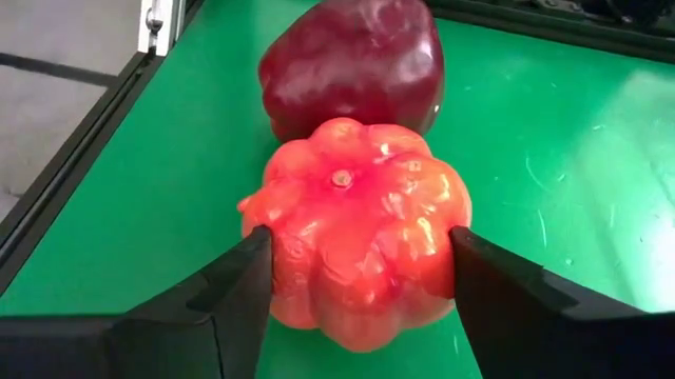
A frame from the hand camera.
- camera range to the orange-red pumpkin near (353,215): 9.5 cm
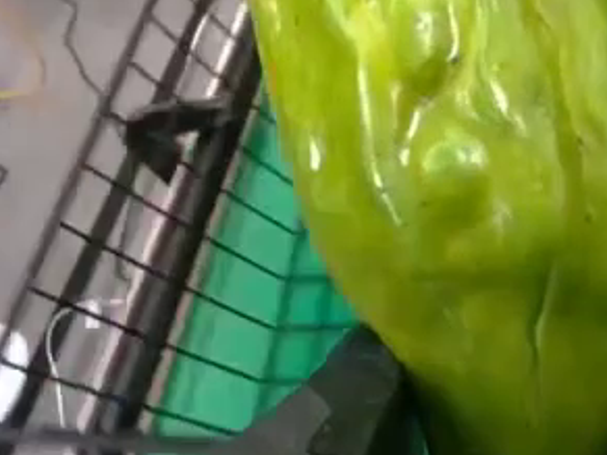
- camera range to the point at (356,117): 7.1 cm
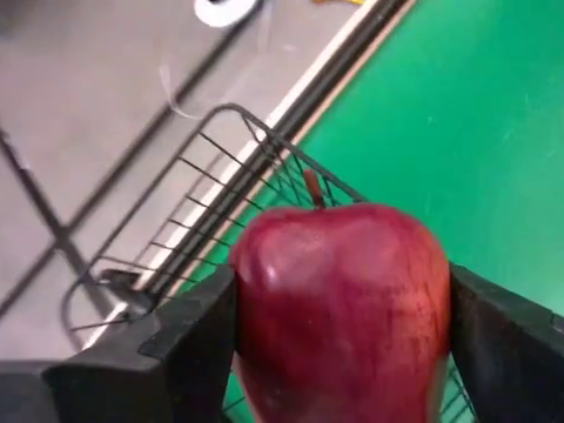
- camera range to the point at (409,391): 8.4 cm
